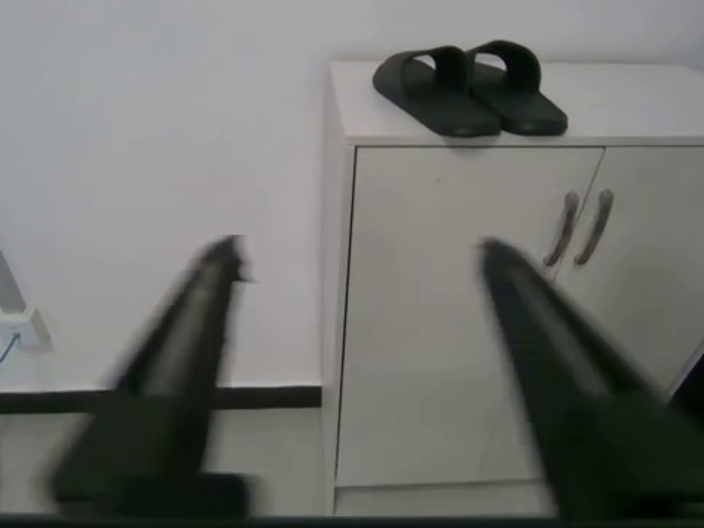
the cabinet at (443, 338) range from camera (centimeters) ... 51.1
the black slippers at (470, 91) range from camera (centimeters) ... 43.1
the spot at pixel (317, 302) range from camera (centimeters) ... 74.9
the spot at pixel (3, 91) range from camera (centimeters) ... 52.1
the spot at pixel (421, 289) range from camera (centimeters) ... 46.2
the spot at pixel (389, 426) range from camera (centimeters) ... 60.8
